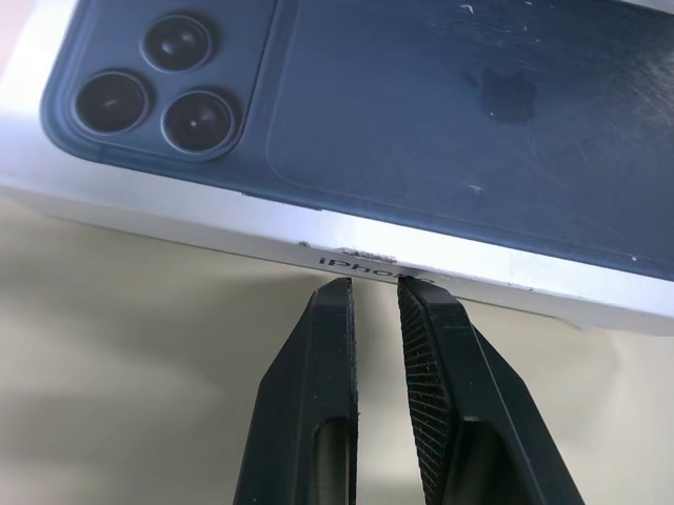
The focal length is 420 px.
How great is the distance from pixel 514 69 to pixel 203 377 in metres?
0.110

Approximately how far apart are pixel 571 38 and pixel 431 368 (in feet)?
0.330

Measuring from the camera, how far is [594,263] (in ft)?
0.308

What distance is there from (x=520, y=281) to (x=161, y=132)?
0.276ft

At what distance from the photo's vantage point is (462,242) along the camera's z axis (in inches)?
3.58

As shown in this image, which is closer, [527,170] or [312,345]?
[312,345]

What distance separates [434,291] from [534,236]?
1.17 inches

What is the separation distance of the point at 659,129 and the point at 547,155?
3.6 centimetres

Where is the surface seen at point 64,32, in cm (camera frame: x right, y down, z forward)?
(-6.1, -5.0, 9.1)

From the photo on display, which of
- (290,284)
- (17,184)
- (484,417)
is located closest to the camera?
(484,417)

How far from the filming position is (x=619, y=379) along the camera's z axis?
0.429ft

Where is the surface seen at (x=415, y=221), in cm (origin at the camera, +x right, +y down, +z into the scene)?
(1.7, -0.7, 9.1)

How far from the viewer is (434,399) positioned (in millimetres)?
66

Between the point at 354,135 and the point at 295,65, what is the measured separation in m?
0.022

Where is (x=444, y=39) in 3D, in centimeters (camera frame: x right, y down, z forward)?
(2.7, -5.5, 10.4)

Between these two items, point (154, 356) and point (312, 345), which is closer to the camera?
point (312, 345)

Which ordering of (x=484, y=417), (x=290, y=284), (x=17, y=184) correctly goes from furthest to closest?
(x=290, y=284)
(x=17, y=184)
(x=484, y=417)

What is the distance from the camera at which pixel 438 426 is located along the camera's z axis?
0.064 meters

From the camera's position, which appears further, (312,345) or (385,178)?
(385,178)

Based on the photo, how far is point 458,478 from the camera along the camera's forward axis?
6.4 centimetres

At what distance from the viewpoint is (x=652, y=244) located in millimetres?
97

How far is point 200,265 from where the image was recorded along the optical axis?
4.31 inches

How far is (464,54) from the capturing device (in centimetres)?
10.4
